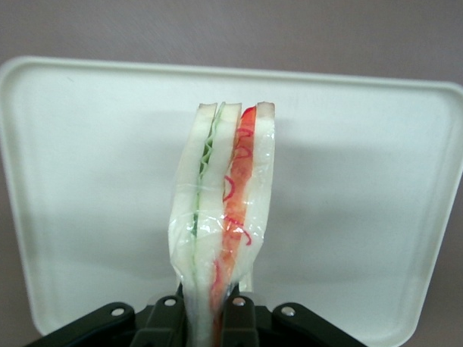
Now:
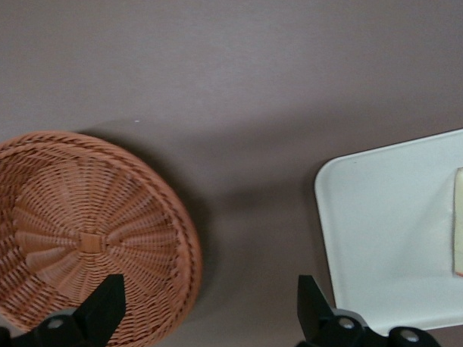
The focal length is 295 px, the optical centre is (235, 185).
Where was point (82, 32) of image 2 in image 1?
out of view
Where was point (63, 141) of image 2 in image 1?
out of view
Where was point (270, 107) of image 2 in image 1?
out of view
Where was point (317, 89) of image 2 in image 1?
out of view
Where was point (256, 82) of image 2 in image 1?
out of view
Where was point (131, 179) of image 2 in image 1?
out of view
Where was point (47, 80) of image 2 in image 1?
out of view
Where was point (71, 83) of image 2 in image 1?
out of view
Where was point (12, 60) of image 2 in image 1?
out of view
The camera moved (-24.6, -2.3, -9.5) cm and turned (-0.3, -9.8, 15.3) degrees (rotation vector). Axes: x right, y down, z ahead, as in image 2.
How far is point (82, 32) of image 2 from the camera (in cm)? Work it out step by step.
In image 1: out of view, so can't triangulate
Depth by eye ≈ 31.7 cm
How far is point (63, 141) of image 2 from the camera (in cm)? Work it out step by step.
In image 1: out of view, so can't triangulate
Depth by eye ≈ 29.5 cm
